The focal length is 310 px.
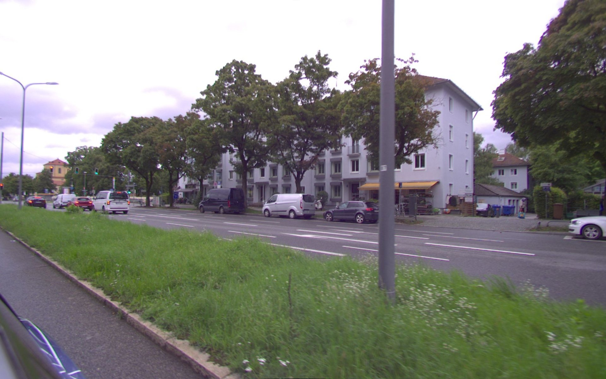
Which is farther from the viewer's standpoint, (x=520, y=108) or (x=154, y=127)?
(x=154, y=127)

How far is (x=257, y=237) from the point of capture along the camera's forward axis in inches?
458

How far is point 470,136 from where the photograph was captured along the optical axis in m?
35.4

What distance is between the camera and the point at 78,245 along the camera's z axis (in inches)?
307

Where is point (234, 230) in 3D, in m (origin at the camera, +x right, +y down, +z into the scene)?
(-2.91, 1.85, 14.34)

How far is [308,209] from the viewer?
24300 mm

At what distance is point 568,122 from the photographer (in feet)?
44.2

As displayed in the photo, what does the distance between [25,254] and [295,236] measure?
26.0 feet

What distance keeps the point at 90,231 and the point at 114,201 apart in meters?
19.4

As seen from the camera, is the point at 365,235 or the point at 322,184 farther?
the point at 322,184

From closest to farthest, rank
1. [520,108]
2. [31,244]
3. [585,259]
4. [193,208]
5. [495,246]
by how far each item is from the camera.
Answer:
[585,259] → [31,244] → [495,246] → [520,108] → [193,208]

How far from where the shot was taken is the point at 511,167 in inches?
2537

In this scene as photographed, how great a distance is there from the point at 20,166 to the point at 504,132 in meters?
34.6

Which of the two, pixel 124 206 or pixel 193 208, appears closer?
pixel 124 206

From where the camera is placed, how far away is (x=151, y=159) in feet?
130

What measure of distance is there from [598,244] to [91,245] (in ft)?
53.1

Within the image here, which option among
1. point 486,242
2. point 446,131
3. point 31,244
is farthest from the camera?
point 446,131

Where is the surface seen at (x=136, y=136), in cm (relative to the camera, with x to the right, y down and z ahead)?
(-2228, -698, 4345)

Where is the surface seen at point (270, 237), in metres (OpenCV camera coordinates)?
(-1.03, 1.76, 11.62)

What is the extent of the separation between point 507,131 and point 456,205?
8.76 meters

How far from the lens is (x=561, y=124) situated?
13558 millimetres

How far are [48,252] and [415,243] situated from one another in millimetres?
10245

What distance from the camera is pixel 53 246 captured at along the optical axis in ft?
24.7
